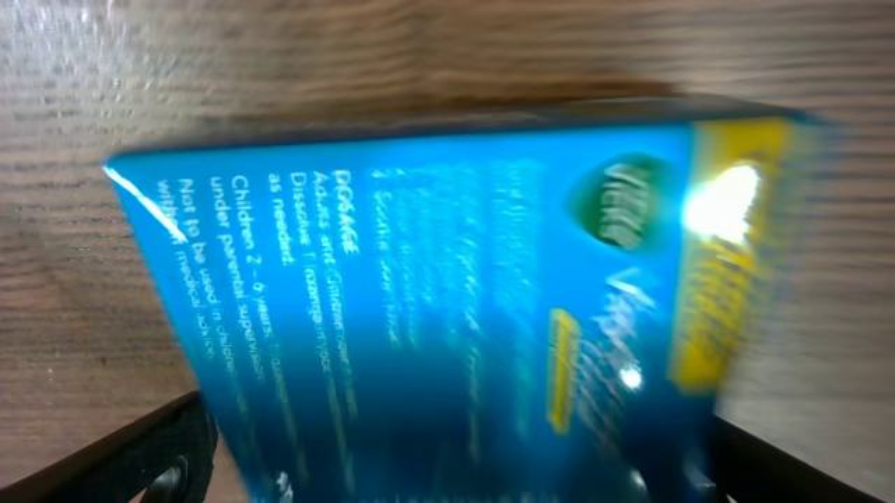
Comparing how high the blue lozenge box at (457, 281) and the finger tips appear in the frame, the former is higher.
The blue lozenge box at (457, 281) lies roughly 4 cm from the fingertips.
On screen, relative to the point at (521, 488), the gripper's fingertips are higher.
